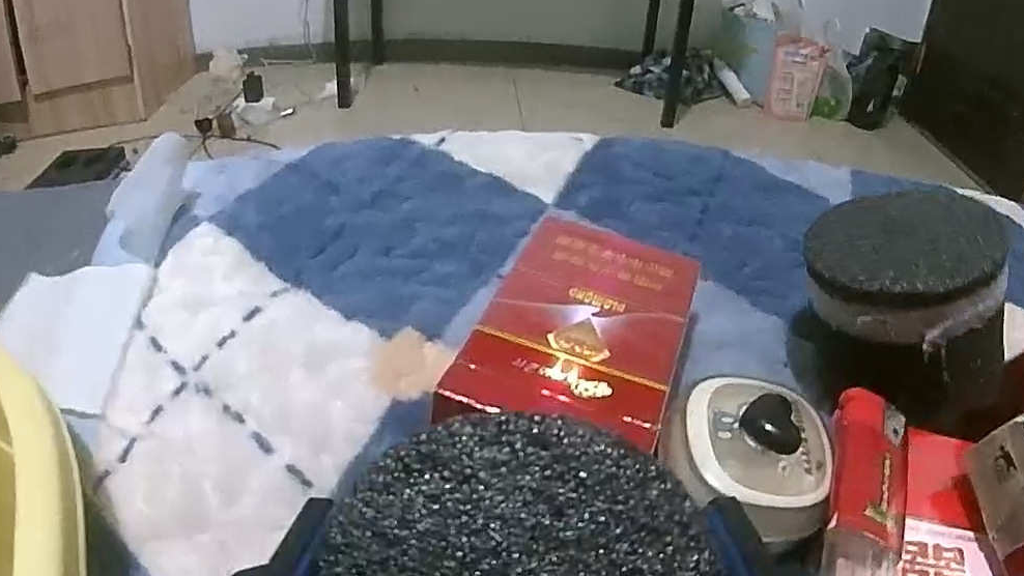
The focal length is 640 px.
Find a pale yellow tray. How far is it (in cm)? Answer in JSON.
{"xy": [20, 545], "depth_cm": 10.6}
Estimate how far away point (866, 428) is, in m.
0.143
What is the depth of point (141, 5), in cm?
127.6
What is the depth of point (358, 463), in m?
0.173
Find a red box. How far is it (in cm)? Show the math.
Pixel: (585, 321)
Edges: (482, 315), (676, 366)
Size in pixels = sqrt((676 - 482)^2 + (366 - 315)^2) = 201 px
Actual size ≈ 5.5 cm
Distance = focal length * actual size / size in pixels = 640 * 5.5 / 201 = 17.5 cm
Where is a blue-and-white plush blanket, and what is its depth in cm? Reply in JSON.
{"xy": [262, 377], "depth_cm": 19.1}
